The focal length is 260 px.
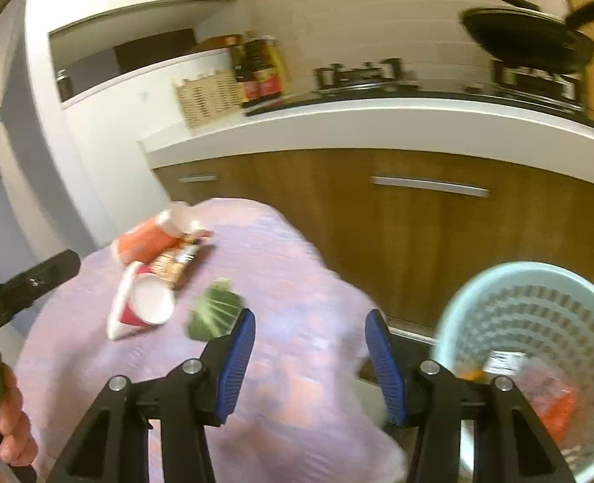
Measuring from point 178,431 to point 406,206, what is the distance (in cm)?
34.8

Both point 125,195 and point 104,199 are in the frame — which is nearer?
point 104,199

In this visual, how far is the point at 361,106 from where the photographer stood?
28.5 centimetres

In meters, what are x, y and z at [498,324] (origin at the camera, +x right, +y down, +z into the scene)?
(0.275, 0.112, 0.269)

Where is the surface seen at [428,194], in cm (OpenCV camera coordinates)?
(16.7, -6.2, 30.2)

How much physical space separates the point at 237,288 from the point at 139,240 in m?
0.15

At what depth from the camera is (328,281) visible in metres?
0.24

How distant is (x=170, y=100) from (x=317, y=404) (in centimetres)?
83.6

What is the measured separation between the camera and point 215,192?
1.860 feet

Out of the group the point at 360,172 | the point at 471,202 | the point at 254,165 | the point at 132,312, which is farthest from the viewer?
the point at 254,165

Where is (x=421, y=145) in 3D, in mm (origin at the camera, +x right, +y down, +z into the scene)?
(138, -110, 257)

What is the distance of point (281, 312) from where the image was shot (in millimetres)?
207

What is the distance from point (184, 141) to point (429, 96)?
1.537ft

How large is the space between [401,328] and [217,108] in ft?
2.53

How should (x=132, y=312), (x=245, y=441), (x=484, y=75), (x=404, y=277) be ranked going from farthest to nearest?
(x=484, y=75) → (x=404, y=277) → (x=132, y=312) → (x=245, y=441)

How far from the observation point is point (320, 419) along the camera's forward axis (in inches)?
5.32

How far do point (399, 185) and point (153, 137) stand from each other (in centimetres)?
66.7

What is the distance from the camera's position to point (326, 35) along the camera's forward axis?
0.70m

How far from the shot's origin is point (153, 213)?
68.6 cm

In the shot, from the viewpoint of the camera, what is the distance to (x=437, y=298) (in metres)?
0.39

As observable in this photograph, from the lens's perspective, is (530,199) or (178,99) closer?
(530,199)

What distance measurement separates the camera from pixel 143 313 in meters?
0.21

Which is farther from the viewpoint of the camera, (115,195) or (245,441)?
(115,195)
